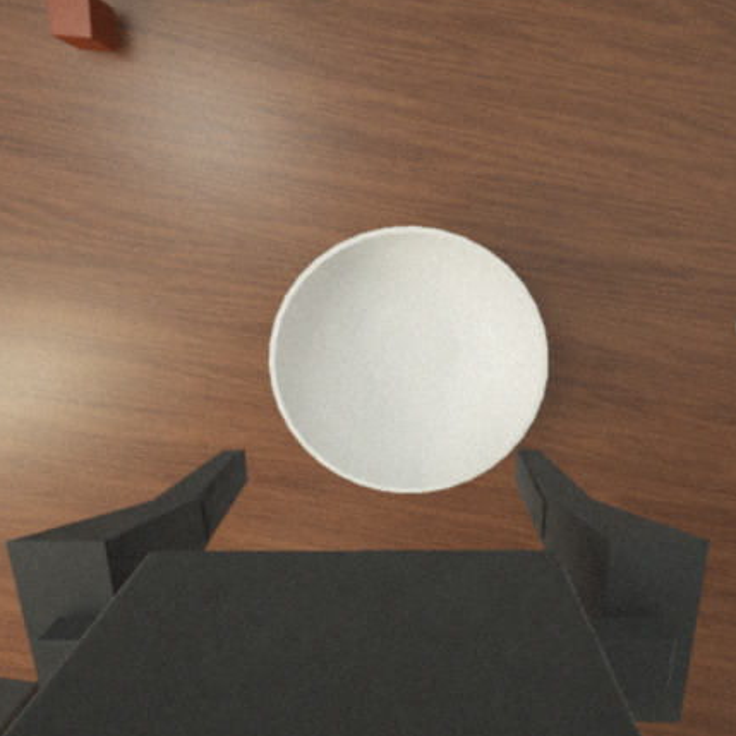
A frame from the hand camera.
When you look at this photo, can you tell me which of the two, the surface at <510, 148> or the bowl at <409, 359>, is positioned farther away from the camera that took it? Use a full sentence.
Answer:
Seen from the camera, of the surface at <510, 148> and the bowl at <409, 359> the further one is the bowl at <409, 359>.
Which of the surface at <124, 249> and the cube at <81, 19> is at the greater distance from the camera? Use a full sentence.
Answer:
Of the surface at <124, 249> and the cube at <81, 19>, the more remote from the camera is the surface at <124, 249>.
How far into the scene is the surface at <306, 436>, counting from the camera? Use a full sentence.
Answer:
The range from the camera to the surface at <306, 436> is 0.314 m.
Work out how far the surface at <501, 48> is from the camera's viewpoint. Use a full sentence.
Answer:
The surface at <501, 48> lies at roughly 0.270 m from the camera.
